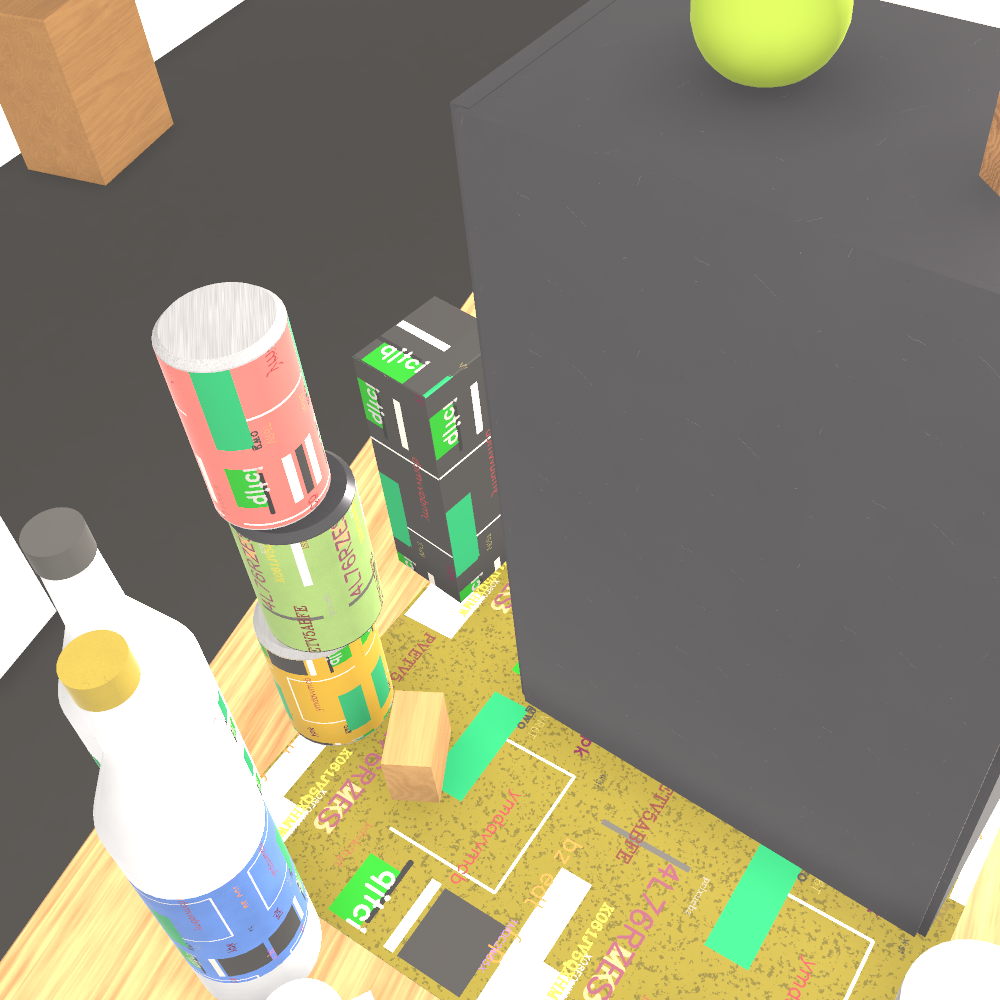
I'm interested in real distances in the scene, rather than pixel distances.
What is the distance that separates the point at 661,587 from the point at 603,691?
0.14 m

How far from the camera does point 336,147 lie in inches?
117.93

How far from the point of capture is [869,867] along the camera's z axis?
67.2 cm

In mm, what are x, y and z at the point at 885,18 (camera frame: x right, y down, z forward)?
(165, -206, 512)

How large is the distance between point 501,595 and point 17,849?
121.9 cm

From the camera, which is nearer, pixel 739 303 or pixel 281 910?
pixel 739 303

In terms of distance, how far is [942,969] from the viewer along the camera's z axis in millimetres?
644

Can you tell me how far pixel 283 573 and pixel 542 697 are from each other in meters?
0.22

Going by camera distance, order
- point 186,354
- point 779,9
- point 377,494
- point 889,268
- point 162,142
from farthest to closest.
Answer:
1. point 162,142
2. point 377,494
3. point 186,354
4. point 779,9
5. point 889,268

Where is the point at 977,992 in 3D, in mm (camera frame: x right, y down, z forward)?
(253, 261, 635)

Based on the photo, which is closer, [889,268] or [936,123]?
[889,268]

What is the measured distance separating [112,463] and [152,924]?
5.524 feet

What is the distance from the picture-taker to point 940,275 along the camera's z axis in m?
0.40

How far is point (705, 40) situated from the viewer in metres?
0.46

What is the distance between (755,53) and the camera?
45.1cm

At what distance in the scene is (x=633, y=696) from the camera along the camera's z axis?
71.8cm

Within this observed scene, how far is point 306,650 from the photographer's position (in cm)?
72.0
